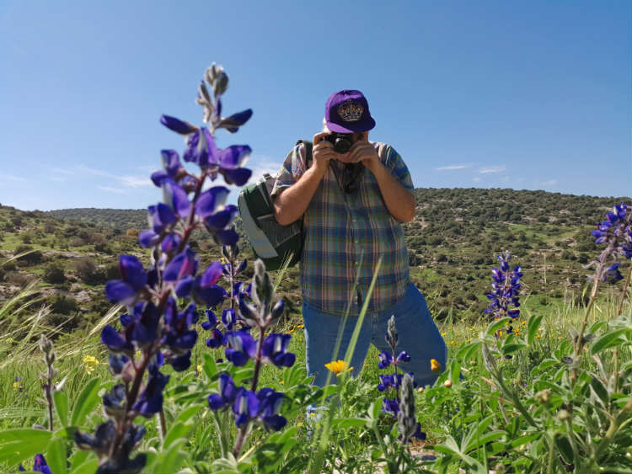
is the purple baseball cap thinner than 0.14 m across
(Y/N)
N
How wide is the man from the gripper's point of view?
About 0.52 m
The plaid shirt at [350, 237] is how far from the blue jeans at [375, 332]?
About 0.43 m
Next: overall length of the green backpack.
About 0.42 m
